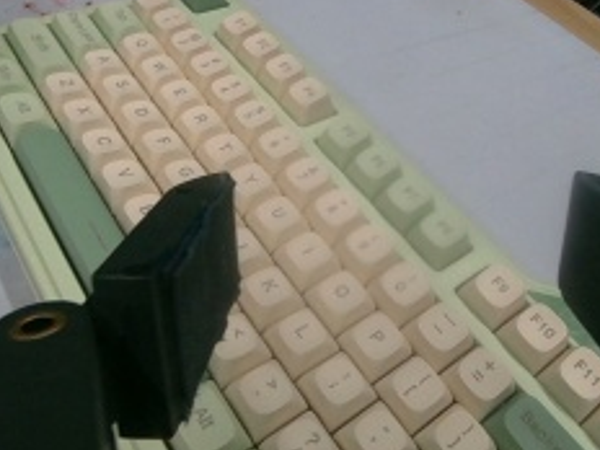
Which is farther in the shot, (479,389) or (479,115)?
(479,115)

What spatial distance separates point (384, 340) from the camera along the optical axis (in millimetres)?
175

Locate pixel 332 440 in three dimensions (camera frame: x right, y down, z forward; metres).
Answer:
(0.009, 0.060, 0.160)

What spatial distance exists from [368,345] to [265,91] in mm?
128

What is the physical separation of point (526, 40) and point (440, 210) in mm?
242

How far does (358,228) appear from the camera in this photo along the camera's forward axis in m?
0.198

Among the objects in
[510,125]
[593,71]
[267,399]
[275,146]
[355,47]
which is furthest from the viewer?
[593,71]

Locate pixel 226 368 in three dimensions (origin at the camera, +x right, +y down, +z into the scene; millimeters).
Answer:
(-21, 41, 166)

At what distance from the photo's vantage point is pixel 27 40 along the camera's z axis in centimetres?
24.7

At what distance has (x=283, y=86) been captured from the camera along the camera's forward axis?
0.803 feet

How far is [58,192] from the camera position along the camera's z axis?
20.0cm

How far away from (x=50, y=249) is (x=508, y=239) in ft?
0.617

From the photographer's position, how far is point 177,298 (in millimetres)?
73

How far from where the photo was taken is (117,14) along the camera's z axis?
0.266 metres

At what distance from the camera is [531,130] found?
0.311m

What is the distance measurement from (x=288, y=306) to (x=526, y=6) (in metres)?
0.352

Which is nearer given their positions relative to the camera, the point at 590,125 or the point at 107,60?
the point at 107,60

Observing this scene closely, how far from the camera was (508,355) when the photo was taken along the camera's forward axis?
17.9cm

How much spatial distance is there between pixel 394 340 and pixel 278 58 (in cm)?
14.0

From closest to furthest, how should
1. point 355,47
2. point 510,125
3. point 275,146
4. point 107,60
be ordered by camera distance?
point 275,146 → point 107,60 → point 510,125 → point 355,47

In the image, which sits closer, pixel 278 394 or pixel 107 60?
pixel 278 394

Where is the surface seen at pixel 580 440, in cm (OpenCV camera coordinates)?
(8.3, 6.4, 16.1)
